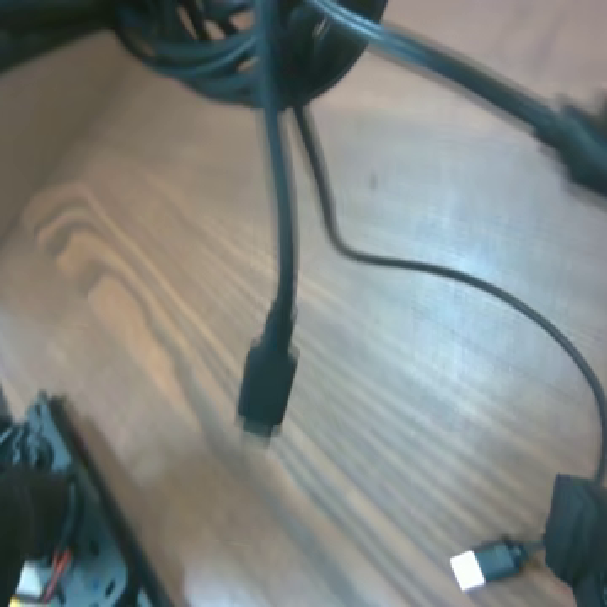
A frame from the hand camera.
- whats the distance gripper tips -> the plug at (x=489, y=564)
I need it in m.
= 0.177
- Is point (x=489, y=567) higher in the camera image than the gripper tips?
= no
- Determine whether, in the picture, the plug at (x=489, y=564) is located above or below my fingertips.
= below
